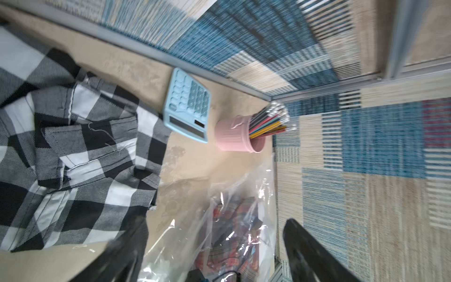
8 inches forward along the gripper axis — would that still leave it short of the plaid shirt at (x=83, y=139)? Return a boolean.
False
Relative to where the hand is now, is the plaid shirt at (x=83, y=139) left or right?
left
